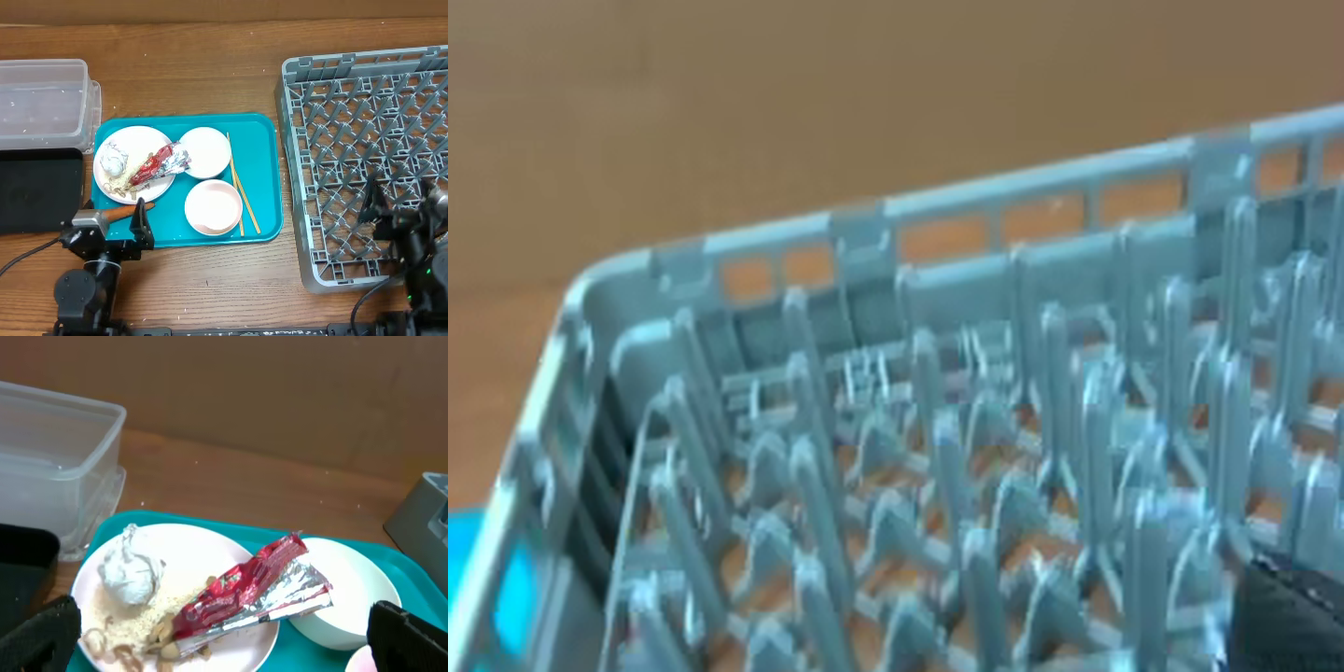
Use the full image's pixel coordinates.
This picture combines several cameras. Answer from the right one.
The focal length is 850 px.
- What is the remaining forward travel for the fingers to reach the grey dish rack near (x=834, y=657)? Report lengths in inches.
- About 5.1 in
